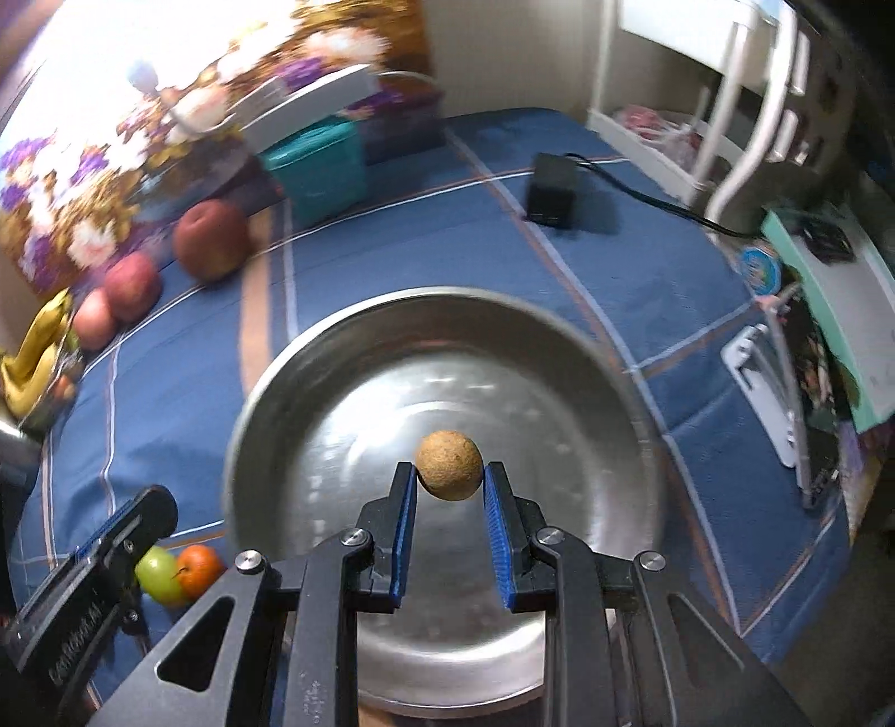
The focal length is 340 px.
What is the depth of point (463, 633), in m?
0.147
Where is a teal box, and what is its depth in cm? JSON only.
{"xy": [318, 168], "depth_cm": 22.5}
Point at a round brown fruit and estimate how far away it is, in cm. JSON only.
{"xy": [448, 460], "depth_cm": 10.8}
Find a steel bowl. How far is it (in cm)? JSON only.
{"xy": [392, 369], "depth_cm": 20.6}
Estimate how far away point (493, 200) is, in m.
0.267
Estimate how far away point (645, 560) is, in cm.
6.1
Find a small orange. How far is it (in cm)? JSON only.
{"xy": [200, 566], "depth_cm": 14.4}
